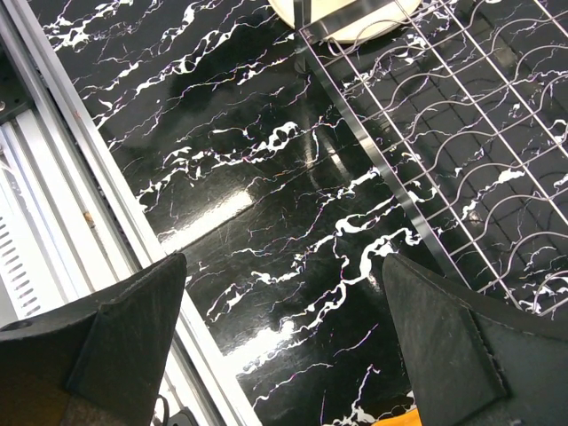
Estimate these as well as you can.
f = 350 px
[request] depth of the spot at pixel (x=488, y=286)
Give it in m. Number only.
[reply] 0.346
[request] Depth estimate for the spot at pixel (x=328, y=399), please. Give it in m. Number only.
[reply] 0.335
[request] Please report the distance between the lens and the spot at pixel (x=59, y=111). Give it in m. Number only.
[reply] 0.438
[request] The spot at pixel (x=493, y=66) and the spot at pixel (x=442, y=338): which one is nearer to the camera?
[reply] spot at pixel (x=442, y=338)
